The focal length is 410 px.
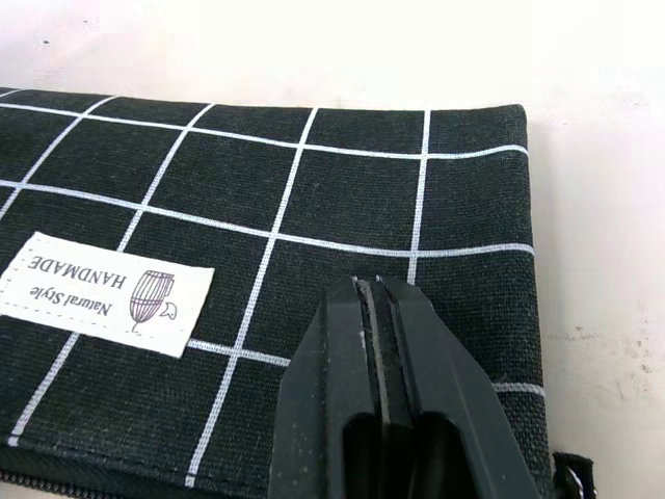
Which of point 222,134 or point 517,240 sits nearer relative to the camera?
point 517,240

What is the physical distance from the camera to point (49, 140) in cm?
14.2

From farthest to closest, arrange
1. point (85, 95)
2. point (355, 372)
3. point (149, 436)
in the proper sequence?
point (85, 95) > point (149, 436) > point (355, 372)

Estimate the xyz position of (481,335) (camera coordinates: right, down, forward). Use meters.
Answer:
(0.034, 0.019, 0.090)

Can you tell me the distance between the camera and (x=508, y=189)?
0.372 ft

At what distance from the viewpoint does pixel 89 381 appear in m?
0.093

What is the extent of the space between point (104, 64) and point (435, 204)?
0.183 m

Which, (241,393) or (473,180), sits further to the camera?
(473,180)

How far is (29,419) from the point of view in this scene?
0.091 metres

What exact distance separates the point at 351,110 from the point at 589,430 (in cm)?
11.5

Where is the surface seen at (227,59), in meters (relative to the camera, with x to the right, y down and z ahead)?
(-0.047, -0.088, 0.189)

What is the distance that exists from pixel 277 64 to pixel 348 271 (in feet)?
0.390

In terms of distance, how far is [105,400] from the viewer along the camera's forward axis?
9.0 centimetres

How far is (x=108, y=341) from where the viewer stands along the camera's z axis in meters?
0.098

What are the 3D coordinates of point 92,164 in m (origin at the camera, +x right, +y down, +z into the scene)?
(-0.077, -0.028, 0.133)

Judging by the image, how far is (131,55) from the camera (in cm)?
20.2

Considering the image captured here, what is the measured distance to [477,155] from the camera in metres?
0.123

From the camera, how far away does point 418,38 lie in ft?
0.584

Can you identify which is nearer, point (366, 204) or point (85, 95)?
point (366, 204)

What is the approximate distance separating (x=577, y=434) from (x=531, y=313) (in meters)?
0.034

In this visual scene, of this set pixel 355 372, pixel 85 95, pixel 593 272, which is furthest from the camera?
pixel 85 95

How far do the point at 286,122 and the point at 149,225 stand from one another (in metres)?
0.057

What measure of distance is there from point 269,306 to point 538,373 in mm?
61
